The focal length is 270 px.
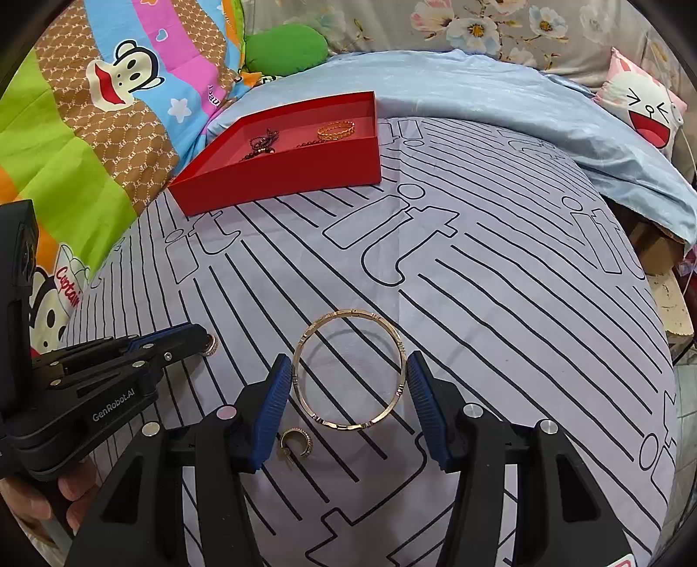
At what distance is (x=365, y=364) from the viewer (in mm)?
147

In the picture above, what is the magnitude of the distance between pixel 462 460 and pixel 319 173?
0.813 feet

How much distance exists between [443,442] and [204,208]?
31.9 cm

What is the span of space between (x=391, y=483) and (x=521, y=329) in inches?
4.50

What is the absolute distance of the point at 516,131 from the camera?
0.316 meters

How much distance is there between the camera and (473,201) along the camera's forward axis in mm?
213

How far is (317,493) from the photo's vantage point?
0.108 meters

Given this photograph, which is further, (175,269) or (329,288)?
(175,269)

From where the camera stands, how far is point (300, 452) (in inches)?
4.83

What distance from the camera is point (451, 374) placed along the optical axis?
5.29 inches

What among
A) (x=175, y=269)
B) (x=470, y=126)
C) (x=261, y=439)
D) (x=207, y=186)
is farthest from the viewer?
(x=470, y=126)

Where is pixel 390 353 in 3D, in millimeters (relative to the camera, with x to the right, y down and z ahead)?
(23, 34, 148)

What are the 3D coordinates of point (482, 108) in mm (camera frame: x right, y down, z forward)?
(213, -295, 317)

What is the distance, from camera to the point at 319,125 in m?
0.386

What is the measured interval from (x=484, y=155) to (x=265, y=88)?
699 millimetres

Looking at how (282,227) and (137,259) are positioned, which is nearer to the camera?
(282,227)

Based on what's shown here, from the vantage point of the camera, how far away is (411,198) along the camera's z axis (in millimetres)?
226
